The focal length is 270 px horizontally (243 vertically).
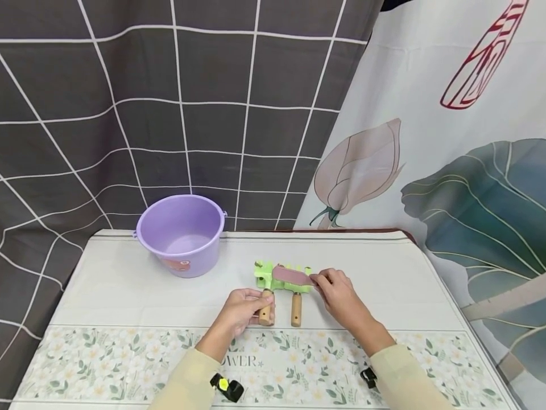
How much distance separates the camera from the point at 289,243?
0.837m

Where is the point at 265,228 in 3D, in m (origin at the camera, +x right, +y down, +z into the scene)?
(-0.025, 0.079, 0.823)

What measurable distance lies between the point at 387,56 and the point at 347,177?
0.973 feet

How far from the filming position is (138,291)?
2.128 feet

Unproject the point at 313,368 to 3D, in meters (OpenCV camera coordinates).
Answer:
(0.085, 0.388, 0.584)

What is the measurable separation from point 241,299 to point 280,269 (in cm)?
12.9

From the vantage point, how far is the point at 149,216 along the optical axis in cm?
62.0

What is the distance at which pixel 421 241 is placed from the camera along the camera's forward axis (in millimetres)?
851

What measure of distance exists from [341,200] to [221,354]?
512mm

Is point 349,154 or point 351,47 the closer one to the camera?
point 351,47

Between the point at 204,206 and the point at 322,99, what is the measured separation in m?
0.367

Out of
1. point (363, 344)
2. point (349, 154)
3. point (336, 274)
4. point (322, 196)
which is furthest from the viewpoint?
point (322, 196)

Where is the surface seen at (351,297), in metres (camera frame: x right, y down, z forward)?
(0.153, 0.205, 0.554)

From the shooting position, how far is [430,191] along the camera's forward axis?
770 millimetres

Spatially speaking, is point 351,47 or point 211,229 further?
point 211,229

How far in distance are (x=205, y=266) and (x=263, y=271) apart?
0.154m

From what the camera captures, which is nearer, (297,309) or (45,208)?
(45,208)

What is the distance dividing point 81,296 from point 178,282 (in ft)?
0.773

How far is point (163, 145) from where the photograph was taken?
1.819ft

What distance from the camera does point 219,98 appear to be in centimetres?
48.3

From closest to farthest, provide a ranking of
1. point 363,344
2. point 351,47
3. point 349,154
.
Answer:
point 351,47 < point 363,344 < point 349,154

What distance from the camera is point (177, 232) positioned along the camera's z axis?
2.044 feet

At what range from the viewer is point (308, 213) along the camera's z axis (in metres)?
0.798
